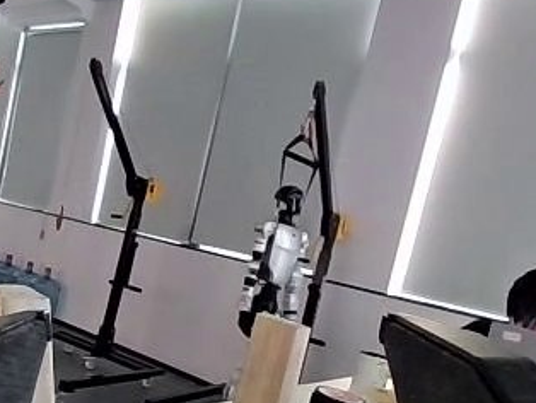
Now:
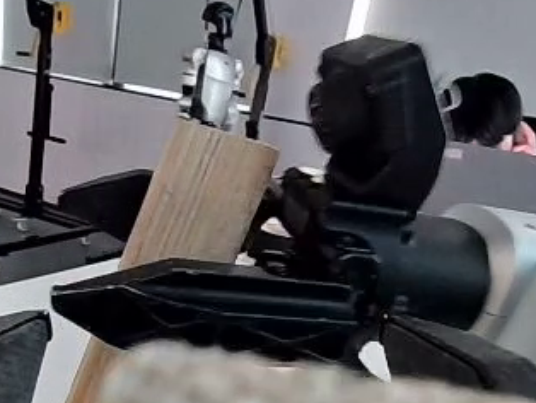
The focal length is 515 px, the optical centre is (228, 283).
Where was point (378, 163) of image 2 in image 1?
hidden
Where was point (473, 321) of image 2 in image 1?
out of view
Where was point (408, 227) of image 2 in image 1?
out of view
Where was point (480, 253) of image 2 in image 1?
out of view
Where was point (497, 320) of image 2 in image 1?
out of view
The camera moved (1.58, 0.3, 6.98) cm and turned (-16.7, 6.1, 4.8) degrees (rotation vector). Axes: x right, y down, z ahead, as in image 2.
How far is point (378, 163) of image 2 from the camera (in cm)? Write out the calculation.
Match in image 1: hidden, so can't triangulate
Depth by eye ≈ 16.6 cm
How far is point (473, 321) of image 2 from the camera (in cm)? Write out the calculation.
Match in image 1: out of view, so can't triangulate
Depth by eye ≈ 19.2 cm
